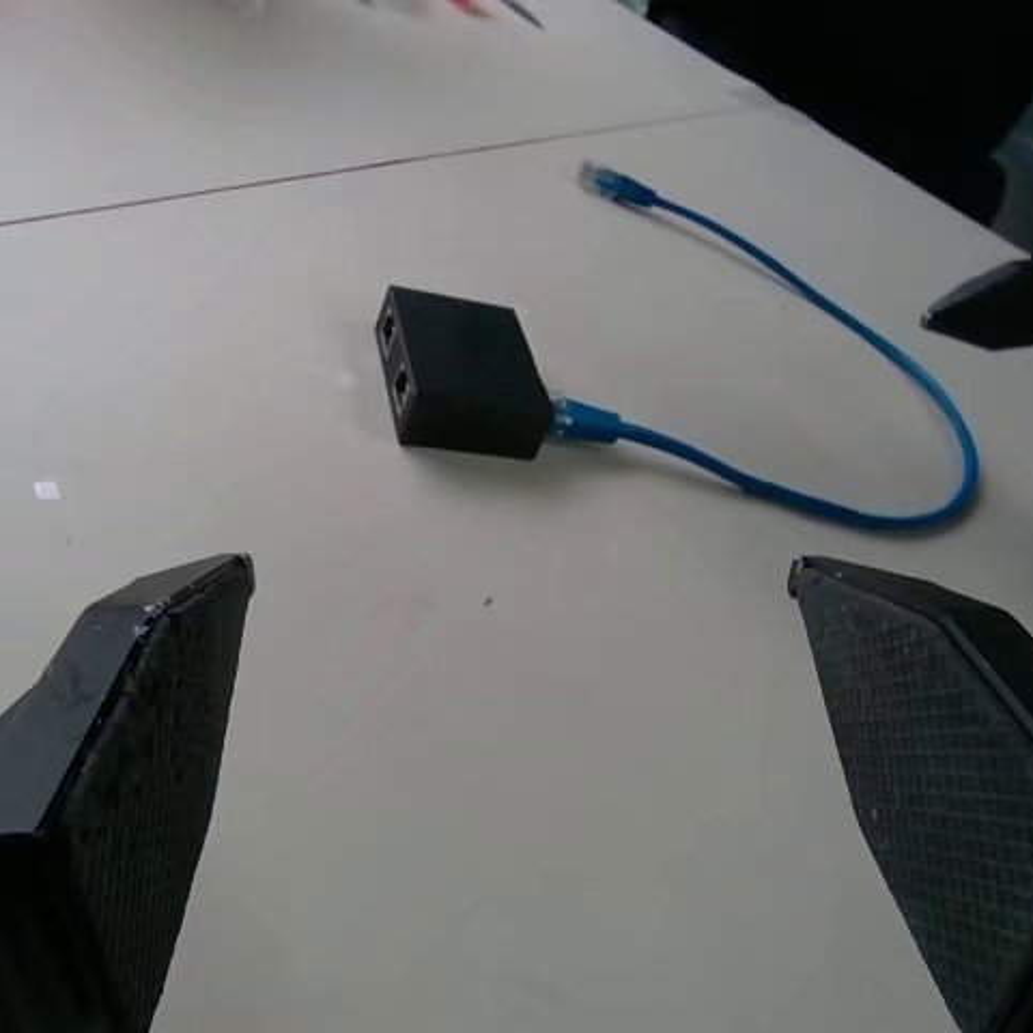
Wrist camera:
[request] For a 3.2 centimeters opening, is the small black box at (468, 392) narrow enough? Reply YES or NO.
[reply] NO.
